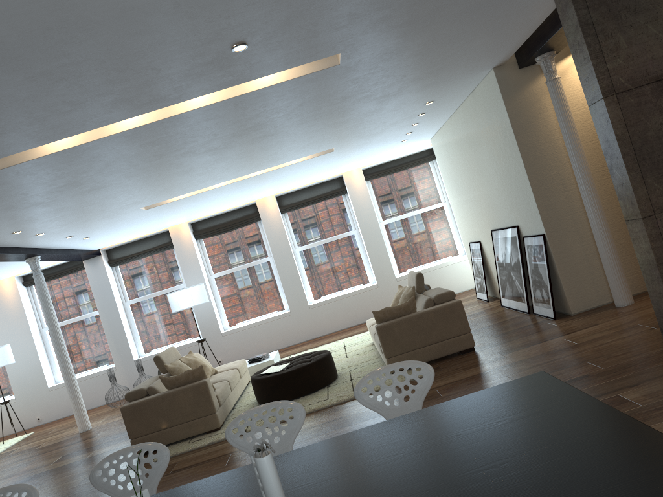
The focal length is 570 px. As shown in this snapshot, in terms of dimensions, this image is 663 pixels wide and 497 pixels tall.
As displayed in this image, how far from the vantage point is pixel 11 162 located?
189 inches

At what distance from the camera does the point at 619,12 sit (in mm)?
4586

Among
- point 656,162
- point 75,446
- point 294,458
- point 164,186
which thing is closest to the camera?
point 294,458

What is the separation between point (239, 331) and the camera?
1154 cm

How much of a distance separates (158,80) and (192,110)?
84 centimetres

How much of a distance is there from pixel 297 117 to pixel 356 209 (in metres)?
5.60

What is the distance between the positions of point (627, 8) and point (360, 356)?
5231 millimetres

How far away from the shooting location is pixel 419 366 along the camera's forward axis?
300 centimetres

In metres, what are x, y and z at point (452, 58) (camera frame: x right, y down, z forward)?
(1.21, -1.89, 5.72)

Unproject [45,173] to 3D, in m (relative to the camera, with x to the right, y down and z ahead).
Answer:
(-2.64, -0.69, 5.30)

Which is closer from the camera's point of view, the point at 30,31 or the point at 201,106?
the point at 30,31

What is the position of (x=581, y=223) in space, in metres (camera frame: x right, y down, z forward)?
(2.88, -0.29, 6.61)

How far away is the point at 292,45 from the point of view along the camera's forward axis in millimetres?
4098

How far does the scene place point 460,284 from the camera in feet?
38.0

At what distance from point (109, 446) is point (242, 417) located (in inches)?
207

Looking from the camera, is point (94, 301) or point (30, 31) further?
point (94, 301)

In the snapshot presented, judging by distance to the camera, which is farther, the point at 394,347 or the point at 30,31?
the point at 394,347

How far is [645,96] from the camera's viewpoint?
4.58m

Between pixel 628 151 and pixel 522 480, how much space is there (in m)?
3.78

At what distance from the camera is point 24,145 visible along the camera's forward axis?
4.42 m

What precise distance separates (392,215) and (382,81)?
633 cm

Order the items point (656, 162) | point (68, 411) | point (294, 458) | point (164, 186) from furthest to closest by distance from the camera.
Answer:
point (68, 411), point (164, 186), point (656, 162), point (294, 458)

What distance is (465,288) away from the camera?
38.0 ft
